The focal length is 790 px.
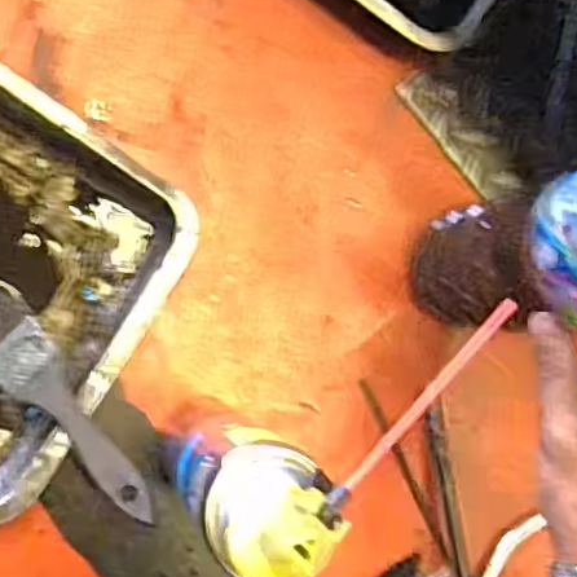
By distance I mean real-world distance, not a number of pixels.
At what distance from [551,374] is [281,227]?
0.22m

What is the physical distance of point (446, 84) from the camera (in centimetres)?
61.8

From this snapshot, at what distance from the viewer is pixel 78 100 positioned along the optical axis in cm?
55.4

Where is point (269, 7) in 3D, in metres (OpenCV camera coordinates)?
(-0.013, -0.216, 0.592)

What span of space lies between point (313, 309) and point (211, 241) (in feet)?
0.30

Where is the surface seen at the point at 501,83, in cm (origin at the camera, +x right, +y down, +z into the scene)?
(15.8, -15.6, 61.2)

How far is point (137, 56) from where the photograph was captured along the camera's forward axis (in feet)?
1.86

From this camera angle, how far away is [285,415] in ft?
1.96

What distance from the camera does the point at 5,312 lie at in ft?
1.72

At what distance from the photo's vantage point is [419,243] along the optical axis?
0.61m

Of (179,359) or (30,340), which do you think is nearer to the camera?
(30,340)

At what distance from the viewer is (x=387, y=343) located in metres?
0.61

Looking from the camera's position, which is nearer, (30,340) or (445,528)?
(30,340)

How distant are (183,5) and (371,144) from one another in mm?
180

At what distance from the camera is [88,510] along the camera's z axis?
55.6 centimetres

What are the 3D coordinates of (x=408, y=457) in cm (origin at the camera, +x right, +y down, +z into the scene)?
(8.3, 11.9, 62.0)

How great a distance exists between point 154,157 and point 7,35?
0.470 feet

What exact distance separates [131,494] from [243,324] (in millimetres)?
155

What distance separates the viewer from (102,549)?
0.56 metres

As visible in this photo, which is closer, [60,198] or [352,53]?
[60,198]

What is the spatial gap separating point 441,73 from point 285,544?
1.318ft
